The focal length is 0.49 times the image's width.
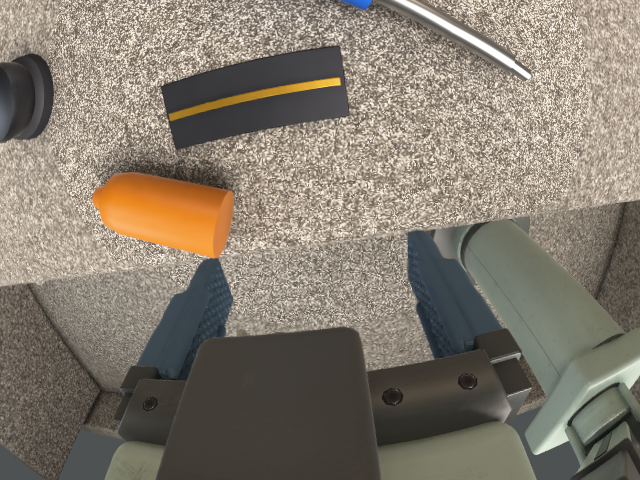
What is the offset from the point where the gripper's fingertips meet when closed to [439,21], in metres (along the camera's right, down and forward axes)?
(0.105, -0.202, 0.051)

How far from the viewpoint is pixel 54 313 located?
4.790 feet

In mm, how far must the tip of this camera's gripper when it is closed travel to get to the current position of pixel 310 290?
1203

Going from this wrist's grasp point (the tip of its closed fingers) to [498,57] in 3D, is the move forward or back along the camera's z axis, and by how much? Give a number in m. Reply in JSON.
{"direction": "forward", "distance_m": 0.064}

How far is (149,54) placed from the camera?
9.60 inches

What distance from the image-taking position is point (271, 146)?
29.6cm

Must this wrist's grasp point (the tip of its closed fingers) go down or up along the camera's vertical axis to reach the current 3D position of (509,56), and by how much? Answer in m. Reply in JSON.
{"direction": "up", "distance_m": 0.186}

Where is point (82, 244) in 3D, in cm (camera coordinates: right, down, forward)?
(-32.8, 0.6, 34.5)

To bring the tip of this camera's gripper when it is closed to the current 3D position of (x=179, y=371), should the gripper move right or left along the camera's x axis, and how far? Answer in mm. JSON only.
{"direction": "left", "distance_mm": 45}

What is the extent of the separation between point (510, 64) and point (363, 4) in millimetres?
147

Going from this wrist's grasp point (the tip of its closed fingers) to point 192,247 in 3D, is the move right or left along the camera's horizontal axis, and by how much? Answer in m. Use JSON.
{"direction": "left", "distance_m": 0.116}

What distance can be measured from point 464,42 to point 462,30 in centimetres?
1.2

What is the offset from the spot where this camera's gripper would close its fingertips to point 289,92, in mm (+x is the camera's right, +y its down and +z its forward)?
(-25, -149, 105)

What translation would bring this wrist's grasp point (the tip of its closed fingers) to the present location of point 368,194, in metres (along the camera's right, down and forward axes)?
(0.053, -0.062, 0.163)

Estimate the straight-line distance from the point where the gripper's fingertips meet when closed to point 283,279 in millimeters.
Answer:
1177

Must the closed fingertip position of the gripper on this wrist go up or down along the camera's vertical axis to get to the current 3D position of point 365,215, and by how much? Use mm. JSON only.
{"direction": "up", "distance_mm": 41}

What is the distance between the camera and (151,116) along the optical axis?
275 mm

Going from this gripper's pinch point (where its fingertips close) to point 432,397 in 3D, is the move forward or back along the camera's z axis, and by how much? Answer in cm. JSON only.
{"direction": "back", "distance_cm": 9.8}

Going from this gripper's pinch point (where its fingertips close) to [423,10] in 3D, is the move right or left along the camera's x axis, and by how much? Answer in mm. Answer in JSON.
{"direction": "right", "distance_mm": 91}
